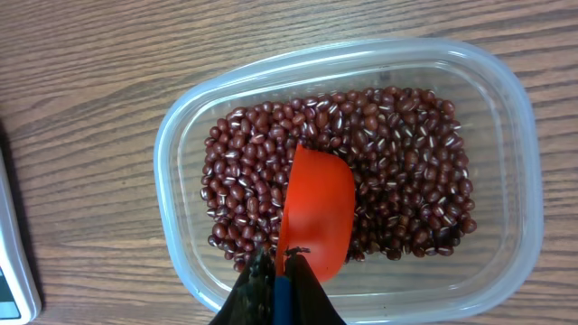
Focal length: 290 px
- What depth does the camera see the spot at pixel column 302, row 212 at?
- 113 millimetres
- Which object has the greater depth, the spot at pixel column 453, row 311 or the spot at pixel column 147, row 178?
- the spot at pixel column 147, row 178
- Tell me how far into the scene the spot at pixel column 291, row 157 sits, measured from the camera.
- 154 millimetres
